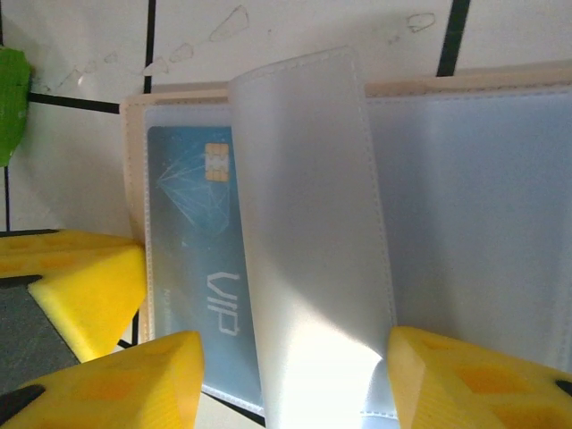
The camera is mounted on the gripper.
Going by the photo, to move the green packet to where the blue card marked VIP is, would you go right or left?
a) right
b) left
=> a
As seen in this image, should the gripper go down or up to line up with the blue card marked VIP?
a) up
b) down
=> a
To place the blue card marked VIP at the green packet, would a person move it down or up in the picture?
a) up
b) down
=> a
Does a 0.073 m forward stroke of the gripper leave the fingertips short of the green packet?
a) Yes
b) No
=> a
